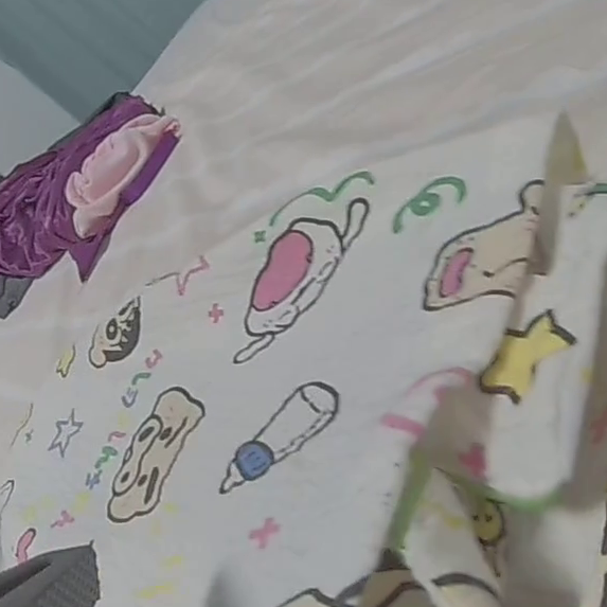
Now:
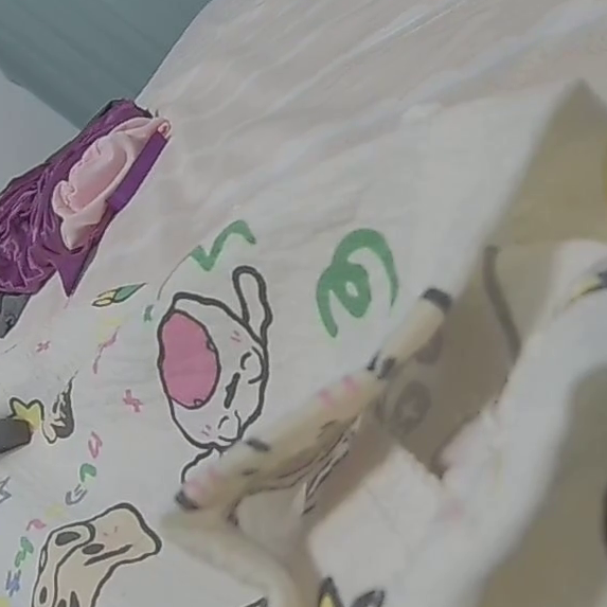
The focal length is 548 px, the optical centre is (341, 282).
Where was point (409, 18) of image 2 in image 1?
[421, 58]
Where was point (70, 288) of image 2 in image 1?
[85, 274]
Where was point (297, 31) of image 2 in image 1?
[310, 48]
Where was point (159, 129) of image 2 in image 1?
[169, 128]
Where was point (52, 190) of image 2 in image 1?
[65, 180]
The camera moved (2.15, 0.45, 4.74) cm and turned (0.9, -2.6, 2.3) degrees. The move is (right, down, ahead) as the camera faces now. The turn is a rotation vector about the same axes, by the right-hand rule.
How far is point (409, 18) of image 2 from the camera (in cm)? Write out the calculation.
Same point in image 1: (421, 58)
Lens distortion: too large to triangulate
Estimated depth ≈ 26.1 cm
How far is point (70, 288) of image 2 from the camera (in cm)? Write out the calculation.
Same point in image 1: (85, 274)
Lens distortion: too large to triangulate
Estimated depth ≈ 47.7 cm
